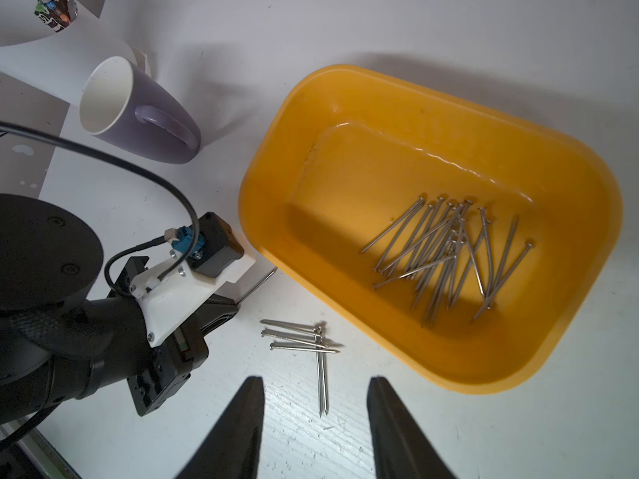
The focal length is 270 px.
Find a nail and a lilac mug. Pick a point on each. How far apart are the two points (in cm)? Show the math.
Nail: pixel (415, 203), depth ~ 24.4 cm
Lilac mug: pixel (131, 113), depth ~ 25.9 cm
Difference across the image ~ 28.1 cm
Depth difference = 25.9 - 24.4 = 1.5 cm
Distance = sqrt(difference across the image**2 + depth difference**2) = sqrt(28.1**2 + 1.5**2) = 28.1 cm
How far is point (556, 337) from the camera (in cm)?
15.1
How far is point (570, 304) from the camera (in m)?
0.15
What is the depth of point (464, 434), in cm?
21.1
